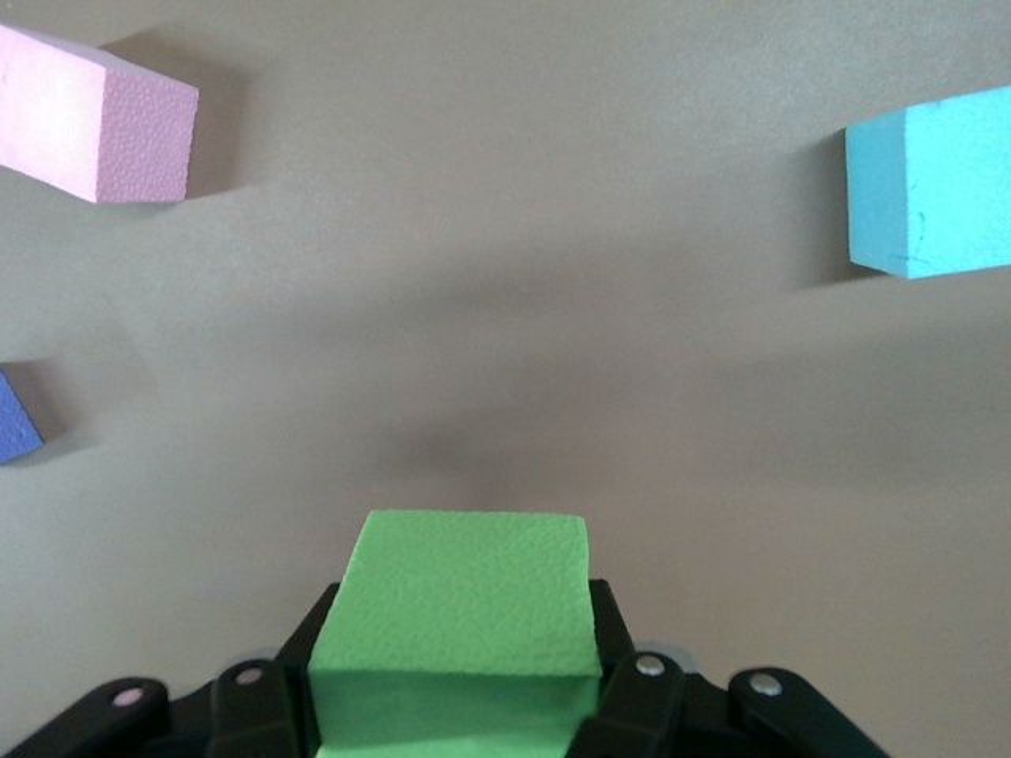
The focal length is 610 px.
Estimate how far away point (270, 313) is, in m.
0.346
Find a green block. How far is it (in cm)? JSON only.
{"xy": [454, 651], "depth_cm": 11.4}
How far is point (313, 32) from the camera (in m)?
0.296
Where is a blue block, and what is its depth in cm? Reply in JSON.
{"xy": [928, 166], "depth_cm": 20.6}
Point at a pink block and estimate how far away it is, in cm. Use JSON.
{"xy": [97, 125], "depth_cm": 27.0}
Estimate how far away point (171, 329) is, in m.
0.364
